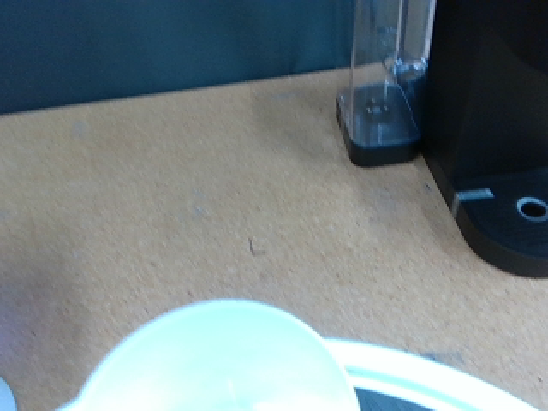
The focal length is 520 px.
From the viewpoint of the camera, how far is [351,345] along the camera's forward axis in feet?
0.714

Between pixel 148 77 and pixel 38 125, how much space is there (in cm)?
15.2

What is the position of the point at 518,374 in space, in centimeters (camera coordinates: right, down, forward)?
(17.7, 12.7, 39.7)

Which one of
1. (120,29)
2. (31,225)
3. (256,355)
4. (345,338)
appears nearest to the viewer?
(256,355)

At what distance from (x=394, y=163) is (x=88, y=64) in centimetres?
41.1

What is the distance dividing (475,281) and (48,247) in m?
0.405

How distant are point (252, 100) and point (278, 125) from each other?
0.068 metres

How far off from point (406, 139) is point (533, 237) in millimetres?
163

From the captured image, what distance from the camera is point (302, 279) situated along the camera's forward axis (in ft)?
1.551

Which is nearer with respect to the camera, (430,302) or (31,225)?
(430,302)

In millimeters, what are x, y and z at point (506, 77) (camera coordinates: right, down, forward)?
(183, -104, 433)

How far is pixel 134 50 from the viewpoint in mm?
678

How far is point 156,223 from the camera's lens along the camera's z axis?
537 mm

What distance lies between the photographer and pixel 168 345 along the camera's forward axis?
0.509ft

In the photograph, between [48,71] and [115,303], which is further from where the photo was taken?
[48,71]

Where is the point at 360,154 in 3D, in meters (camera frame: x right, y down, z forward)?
(0.084, -0.054, 0.563)

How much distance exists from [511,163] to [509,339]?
17.2 cm

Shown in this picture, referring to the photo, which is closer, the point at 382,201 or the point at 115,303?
the point at 115,303

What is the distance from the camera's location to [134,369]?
14.9cm

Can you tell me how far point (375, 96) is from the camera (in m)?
0.513

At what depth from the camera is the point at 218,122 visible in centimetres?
65.3

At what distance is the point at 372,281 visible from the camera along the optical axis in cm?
46.6

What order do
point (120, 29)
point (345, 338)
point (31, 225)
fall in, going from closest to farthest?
1. point (345, 338)
2. point (31, 225)
3. point (120, 29)
